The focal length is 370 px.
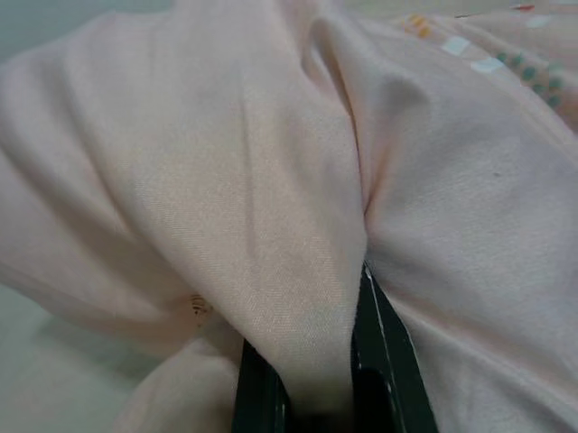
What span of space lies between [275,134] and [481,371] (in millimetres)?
66

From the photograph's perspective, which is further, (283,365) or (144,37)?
(144,37)

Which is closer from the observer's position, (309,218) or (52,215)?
(309,218)

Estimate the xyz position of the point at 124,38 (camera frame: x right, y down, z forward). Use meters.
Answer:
(-0.058, -0.061, 0.125)

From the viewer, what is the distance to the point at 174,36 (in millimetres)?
123

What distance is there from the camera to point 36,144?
0.360 ft

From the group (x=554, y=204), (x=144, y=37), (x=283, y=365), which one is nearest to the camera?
(x=283, y=365)

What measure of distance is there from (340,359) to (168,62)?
0.323 feet

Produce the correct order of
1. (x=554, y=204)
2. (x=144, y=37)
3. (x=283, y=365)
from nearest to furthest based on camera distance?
(x=283, y=365)
(x=554, y=204)
(x=144, y=37)

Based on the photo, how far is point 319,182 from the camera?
7.8 centimetres

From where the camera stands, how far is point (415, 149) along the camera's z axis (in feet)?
0.290

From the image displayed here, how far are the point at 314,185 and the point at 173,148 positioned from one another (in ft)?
0.111

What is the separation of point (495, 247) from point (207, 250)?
6.4 cm

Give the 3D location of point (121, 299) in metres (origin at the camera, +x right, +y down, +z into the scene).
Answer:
(-0.059, 0.029, 0.127)

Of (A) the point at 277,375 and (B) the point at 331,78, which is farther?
(B) the point at 331,78

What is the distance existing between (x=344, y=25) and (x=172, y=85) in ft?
0.165

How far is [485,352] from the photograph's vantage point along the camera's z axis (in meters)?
0.078

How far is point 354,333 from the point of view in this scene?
0.067 metres

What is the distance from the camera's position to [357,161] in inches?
3.44

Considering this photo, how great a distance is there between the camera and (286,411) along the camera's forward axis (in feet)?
0.204

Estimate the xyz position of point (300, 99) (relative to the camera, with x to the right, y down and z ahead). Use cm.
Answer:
(0.2, -2.8, 8.9)

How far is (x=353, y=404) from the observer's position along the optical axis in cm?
6.7

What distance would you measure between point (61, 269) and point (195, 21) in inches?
3.82
